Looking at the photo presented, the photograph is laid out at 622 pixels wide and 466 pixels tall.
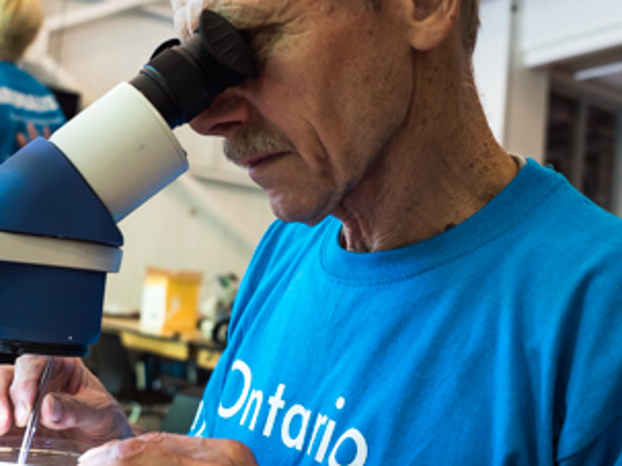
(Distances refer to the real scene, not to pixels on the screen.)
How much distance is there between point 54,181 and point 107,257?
7 centimetres

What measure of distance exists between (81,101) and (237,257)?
1.62m

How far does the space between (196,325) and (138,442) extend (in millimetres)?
3817

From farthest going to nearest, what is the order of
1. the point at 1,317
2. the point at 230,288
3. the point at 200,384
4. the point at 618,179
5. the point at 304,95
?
the point at 618,179 → the point at 230,288 → the point at 200,384 → the point at 304,95 → the point at 1,317

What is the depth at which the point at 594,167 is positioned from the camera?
313 inches

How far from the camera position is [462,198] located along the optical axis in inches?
35.3

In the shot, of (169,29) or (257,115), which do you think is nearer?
(257,115)

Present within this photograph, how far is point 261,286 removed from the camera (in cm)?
114

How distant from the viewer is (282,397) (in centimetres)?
92

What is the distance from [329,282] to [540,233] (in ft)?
0.85

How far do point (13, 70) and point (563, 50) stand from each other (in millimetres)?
4863

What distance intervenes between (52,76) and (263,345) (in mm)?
5190

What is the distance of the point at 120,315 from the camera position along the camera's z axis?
5064 millimetres

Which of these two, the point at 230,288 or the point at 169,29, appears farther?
the point at 169,29

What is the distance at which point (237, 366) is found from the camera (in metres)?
1.07

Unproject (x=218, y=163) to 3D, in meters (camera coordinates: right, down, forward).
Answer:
(-0.70, -0.52, 6.37)

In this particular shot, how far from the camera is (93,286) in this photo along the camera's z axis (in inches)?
25.4

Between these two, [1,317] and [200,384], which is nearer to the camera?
[1,317]

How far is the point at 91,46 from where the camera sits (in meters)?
6.06

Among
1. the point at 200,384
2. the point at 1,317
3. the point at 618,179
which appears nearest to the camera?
the point at 1,317

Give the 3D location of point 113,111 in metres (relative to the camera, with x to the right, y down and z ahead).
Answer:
(-0.15, -0.09, 0.65)

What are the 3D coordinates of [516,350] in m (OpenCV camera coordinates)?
(0.18, 0.10, 0.74)

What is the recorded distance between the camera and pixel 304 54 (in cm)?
78
